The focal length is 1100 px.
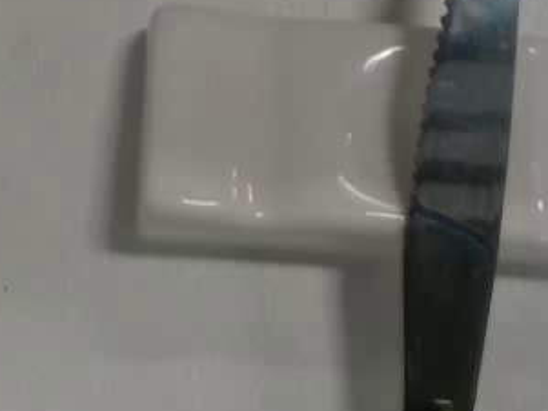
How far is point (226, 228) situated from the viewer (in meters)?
0.202

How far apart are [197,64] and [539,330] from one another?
87 millimetres

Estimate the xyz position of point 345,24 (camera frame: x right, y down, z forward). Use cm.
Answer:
(1.3, -3.4, 21.2)

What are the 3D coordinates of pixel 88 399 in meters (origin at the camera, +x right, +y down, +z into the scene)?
(-0.035, 0.037, 0.206)

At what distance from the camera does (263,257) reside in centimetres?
21.6

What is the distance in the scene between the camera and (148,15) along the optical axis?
221 mm

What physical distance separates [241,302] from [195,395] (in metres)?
0.020

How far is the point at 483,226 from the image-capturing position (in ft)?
0.679

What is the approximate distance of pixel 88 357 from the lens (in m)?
0.207

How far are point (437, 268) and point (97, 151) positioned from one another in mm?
69

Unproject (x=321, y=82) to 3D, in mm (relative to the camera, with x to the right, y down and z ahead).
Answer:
(9, -23, 208)

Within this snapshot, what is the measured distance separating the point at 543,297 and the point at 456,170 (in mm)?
38

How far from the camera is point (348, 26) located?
0.212m

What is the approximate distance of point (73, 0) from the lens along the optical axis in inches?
8.62

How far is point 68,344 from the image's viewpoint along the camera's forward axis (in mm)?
207

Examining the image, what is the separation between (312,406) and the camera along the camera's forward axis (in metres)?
0.213

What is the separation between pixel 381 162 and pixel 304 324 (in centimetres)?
3.5

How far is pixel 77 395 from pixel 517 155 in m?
0.095
